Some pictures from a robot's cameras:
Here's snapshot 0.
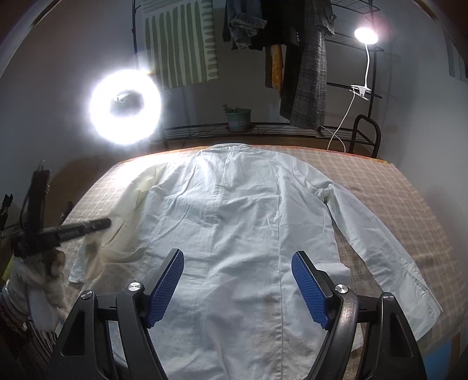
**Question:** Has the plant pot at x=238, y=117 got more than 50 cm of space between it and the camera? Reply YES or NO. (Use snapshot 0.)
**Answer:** YES

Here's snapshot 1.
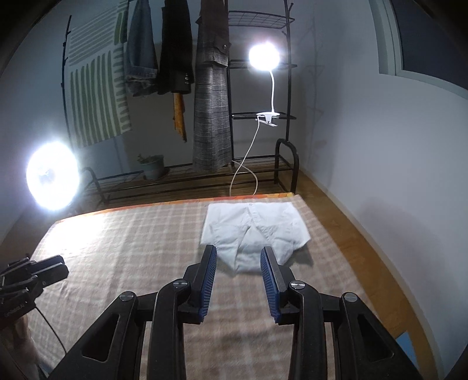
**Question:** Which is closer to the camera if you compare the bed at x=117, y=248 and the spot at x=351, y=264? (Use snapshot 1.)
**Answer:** The bed at x=117, y=248

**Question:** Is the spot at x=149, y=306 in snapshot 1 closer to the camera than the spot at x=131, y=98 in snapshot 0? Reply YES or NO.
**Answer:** YES

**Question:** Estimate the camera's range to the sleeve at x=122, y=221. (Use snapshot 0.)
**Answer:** 35.4 cm

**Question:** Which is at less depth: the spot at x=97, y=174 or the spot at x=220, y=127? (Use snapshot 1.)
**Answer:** The spot at x=220, y=127

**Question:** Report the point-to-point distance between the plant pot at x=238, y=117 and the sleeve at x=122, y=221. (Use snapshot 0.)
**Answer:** 78.7 cm

